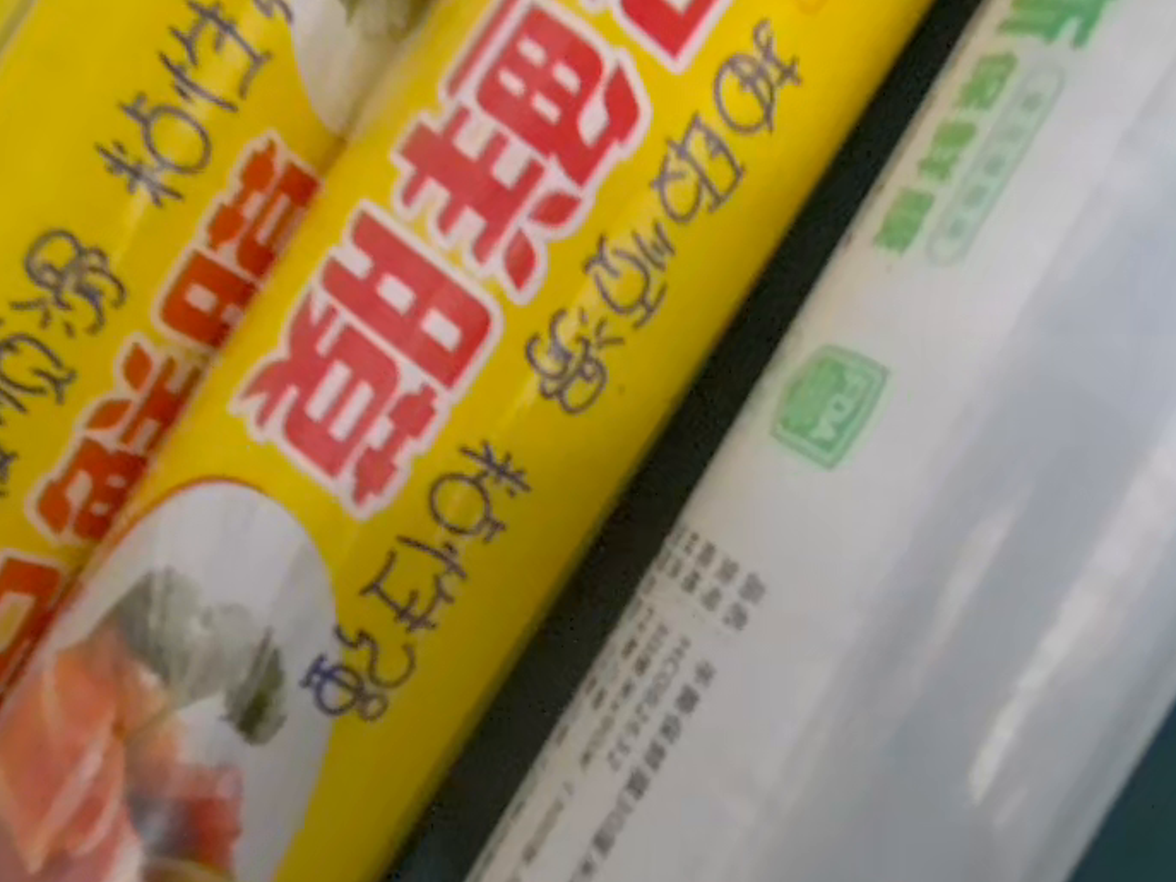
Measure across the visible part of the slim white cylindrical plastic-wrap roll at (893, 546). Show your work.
Physical span ~ 4.3 cm
Edges: (725, 447), (1166, 708)
Apparent span = sqrt((1166 - 725)**2 + (708 - 447)**2) = 512 px
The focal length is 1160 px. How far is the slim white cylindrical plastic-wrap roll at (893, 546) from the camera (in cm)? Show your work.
Depth = focal length * physical span / apparent span = 1160 * 4.3 / 512 = 9.7 cm
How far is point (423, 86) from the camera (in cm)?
10.1
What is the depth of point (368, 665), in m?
0.102
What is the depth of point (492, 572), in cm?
10.6
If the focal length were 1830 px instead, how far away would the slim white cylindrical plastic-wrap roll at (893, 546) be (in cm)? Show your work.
Depth = focal length * physical span / apparent span = 1830 * 4.3 / 512 = 15.4 cm
